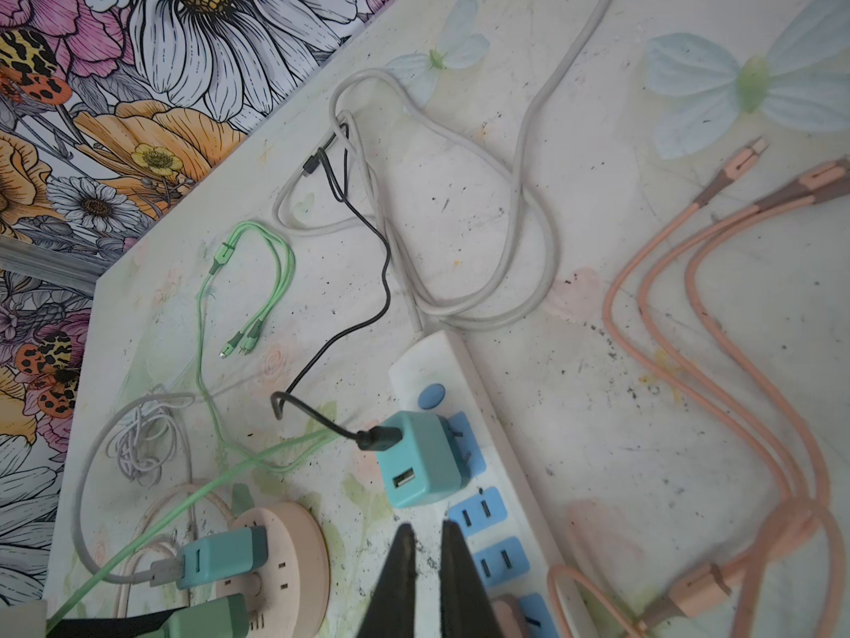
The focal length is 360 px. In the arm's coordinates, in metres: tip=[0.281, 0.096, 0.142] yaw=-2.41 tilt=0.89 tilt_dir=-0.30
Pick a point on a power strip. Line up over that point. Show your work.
Power strip: at (511, 463)
Where the gripper would land: (548, 486)
Gap right in the image ≈ -0.015 m
Gap up in the image ≈ 0.012 m
Image right, in the arm's axes = (cos(yaw), sin(yaw)) = (cos(-2.41), sin(-2.41)) = (-0.744, -0.668)
Image up, in the arm's axes = (-sin(yaw), cos(yaw)) = (0.668, -0.744)
Move = gap right × image right + gap up × image up = -0.015 × (-0.744, -0.668) + 0.012 × (0.668, -0.744) = (0.019, 0.001) m
Target = tip + move = (0.281, 0.096) + (0.019, 0.001) = (0.300, 0.097) m
Distance to move = √(0.019² + 0.001²) = 0.019 m
Lined up before the move (within 0.02 m)? 0.019 < 0.02, so yes
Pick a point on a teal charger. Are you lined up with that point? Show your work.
Teal charger: at (423, 469)
Where the gripper would land: (548, 486)
Gap right in the image ≈ -0.038 m
Gap up in the image ≈ 0.011 m
Image right, in the arm's axes = (cos(yaw), sin(yaw)) = (cos(-2.41), sin(-2.41)) = (-0.744, -0.668)
Image up, in the arm's axes = (-sin(yaw), cos(yaw)) = (0.668, -0.744)
Move = gap right × image right + gap up × image up = -0.038 × (-0.744, -0.668) + 0.011 × (0.668, -0.744) = (0.036, 0.017) m
Target = tip + move = (0.281, 0.096) + (0.036, 0.017) = (0.317, 0.113) m
Distance to move = √(0.036² + 0.017²) = 0.040 m
Lined up (within 0.02 m)? 0.040 ≥ 0.02, so no
